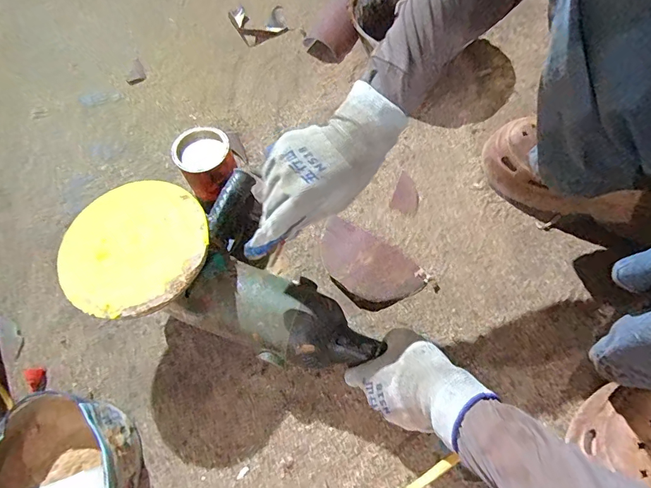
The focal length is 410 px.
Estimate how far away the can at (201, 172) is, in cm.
56.5
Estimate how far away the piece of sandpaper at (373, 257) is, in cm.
52.2
